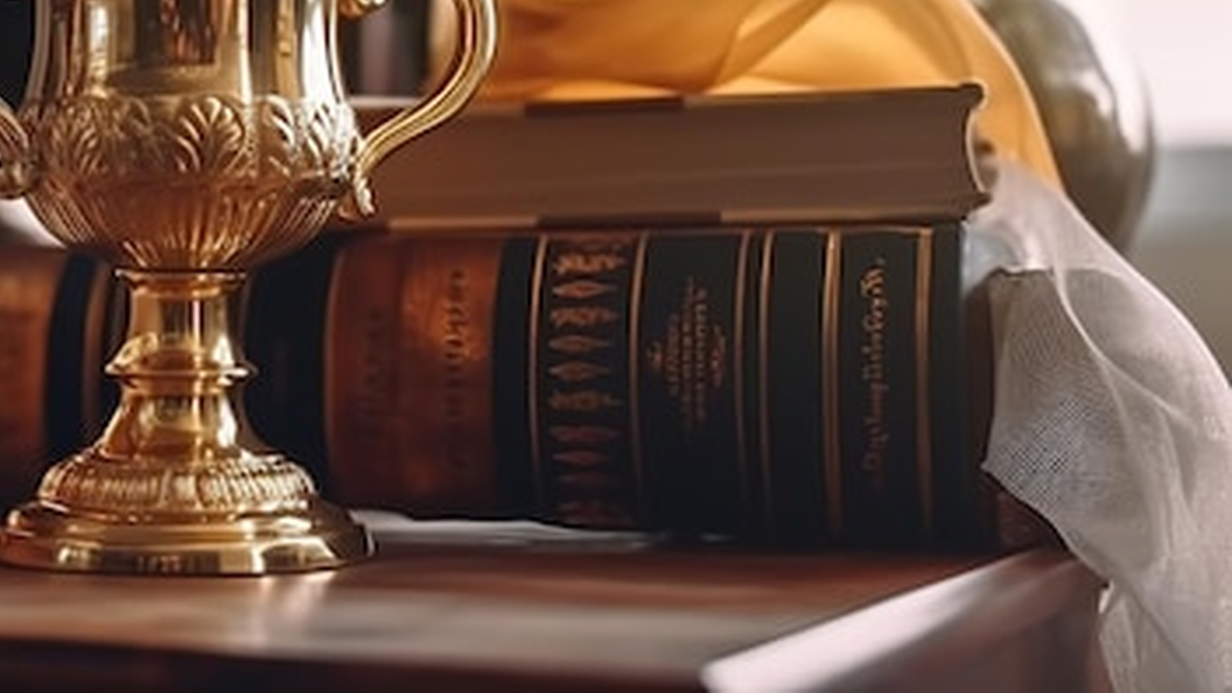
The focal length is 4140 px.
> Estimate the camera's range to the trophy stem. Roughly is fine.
100 cm
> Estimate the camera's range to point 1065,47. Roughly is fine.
127 cm
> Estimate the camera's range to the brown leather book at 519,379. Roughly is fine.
105 cm
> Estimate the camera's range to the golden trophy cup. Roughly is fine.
98 cm
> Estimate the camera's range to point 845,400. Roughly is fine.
102 cm
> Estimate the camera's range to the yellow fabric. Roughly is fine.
113 cm
